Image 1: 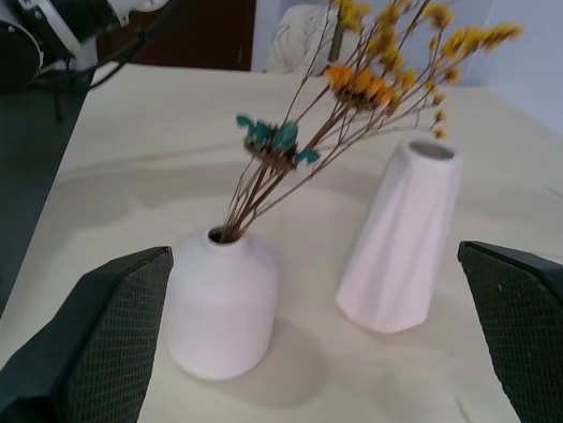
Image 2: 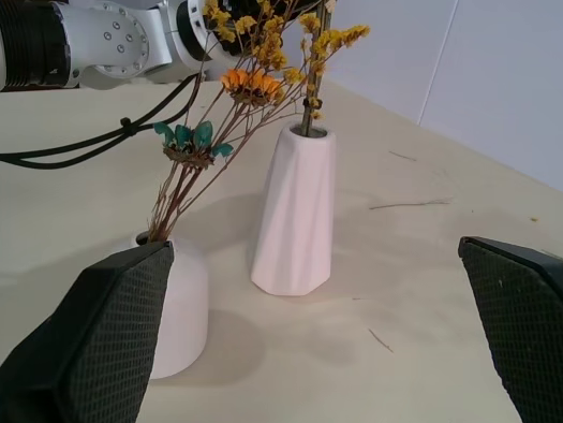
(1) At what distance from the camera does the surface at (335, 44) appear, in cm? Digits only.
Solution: 22.9
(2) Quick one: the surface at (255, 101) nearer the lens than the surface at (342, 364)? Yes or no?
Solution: yes
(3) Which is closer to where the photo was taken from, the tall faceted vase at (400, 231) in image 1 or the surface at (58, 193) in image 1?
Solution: tall faceted vase at (400, 231) in image 1
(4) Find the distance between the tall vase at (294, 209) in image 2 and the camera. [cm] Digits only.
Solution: 33.7
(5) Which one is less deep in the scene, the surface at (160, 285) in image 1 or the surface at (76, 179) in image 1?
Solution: surface at (160, 285) in image 1
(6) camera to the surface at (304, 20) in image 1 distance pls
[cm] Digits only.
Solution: 134.8
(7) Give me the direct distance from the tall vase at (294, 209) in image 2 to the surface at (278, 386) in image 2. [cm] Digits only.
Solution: 13.4
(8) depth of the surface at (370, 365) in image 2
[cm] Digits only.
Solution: 33.0
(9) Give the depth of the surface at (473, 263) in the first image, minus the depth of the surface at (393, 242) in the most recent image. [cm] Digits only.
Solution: -36.9
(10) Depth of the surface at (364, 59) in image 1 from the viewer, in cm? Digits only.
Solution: 19.8
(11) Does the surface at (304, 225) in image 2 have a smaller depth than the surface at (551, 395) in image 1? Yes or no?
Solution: no
